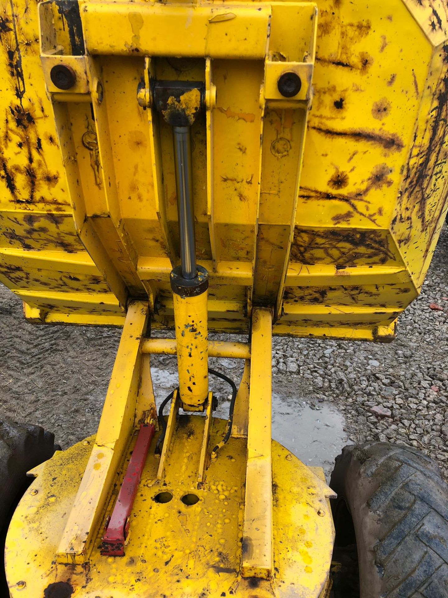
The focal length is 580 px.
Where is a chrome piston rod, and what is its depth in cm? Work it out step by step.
Pixel: (184, 200)
Edge pixels: (181, 127), (189, 277)
Size in the image = √((189 - 181)² + (277 - 127)²) = 150 px
Physical size ≈ 34.8 cm
Distance from the camera = focal length × physical size / size in the image = 580 × 34.8 / 150 = 134.6 cm
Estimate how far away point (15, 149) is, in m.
1.395
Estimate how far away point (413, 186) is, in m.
1.439
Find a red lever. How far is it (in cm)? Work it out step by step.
Pixel: (127, 495)
Edge pixels: (109, 555), (150, 424)
Size in the image = √((150 - 109)² + (555 - 424)²) = 137 px
Physical size ≈ 36.8 cm
Distance from the camera = focal length × physical size / size in the image = 580 × 36.8 / 137 = 155.8 cm
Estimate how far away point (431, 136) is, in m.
1.370
